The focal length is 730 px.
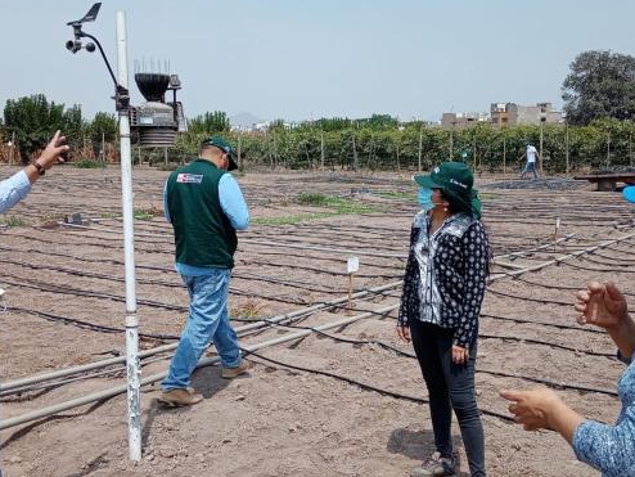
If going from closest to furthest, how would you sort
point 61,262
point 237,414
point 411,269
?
point 411,269
point 237,414
point 61,262

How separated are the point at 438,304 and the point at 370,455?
1.13 meters

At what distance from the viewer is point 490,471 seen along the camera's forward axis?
12.4 feet

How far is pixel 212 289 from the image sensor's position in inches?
179

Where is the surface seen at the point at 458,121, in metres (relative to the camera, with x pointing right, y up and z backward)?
(11.35, 9.43, -58.95)

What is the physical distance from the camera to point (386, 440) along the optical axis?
13.6ft

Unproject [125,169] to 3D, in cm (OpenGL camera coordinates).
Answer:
(-96, 34, -364)

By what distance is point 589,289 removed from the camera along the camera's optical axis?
204 centimetres

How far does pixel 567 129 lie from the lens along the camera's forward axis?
29.0 metres

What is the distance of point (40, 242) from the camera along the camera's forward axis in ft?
39.2

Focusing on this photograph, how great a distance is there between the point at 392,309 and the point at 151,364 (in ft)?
8.02

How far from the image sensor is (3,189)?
318 cm

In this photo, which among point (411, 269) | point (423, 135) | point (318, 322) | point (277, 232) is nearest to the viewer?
point (411, 269)

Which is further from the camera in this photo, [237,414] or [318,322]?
[318,322]

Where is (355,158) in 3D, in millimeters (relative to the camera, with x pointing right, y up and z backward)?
(1769, 3713, -34085)

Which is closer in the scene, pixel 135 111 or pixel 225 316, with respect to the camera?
pixel 135 111

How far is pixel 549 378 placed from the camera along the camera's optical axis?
16.7 ft

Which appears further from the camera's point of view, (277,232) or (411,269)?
(277,232)

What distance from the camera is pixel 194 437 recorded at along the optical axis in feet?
13.8

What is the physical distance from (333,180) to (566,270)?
1775 cm

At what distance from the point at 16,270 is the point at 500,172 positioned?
24.9 metres

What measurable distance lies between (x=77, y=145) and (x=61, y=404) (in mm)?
39718

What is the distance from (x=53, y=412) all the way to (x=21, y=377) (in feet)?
3.51
